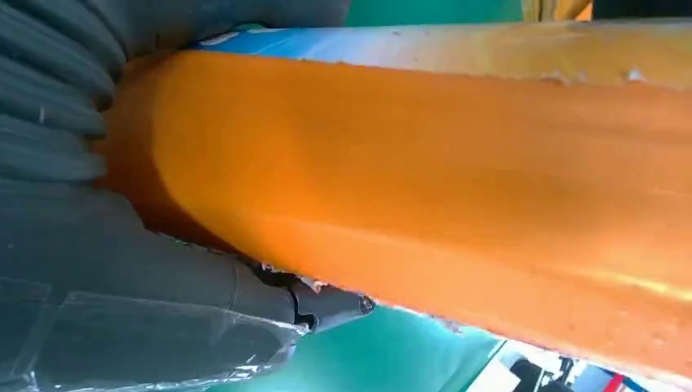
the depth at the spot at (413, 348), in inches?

17.5 in from the camera.

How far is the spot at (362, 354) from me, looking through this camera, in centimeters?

Its depth is about 37.3 cm.

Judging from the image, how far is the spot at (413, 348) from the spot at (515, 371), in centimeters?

approx 45.5 cm

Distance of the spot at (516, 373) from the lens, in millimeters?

Maybe 751 mm.

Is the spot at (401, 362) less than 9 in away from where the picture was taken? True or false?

False.

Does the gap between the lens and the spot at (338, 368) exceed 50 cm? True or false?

False.

